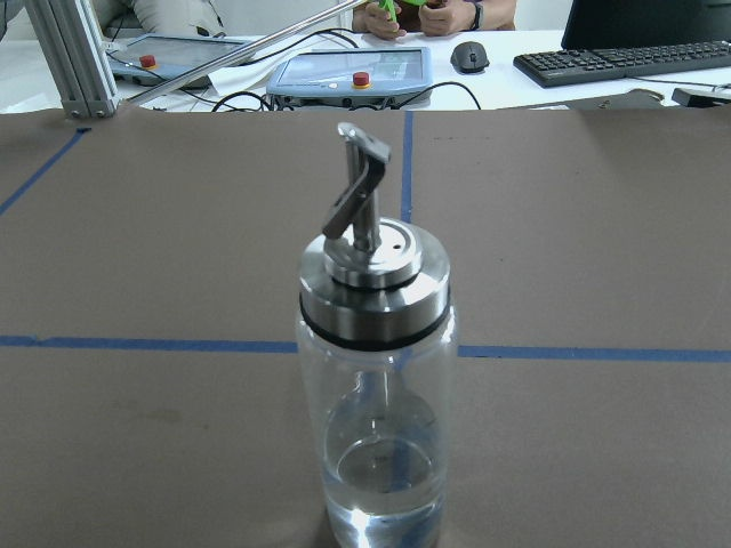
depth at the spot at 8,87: 1066 mm
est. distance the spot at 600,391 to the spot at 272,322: 228 mm
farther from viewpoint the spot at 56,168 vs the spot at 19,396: the spot at 56,168
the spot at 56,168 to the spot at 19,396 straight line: 328 mm
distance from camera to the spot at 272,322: 390 mm
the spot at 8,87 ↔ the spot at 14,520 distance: 1079 mm
